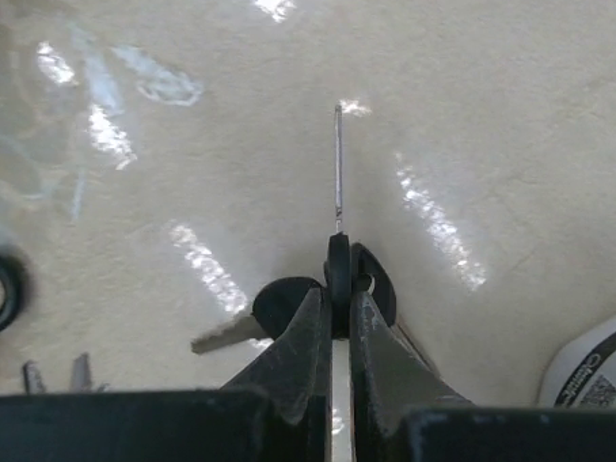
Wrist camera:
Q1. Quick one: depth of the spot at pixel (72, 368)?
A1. 21 centimetres.

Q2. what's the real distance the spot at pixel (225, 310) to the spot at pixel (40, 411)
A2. 17 centimetres.

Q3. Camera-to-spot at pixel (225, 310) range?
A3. 20 centimetres.

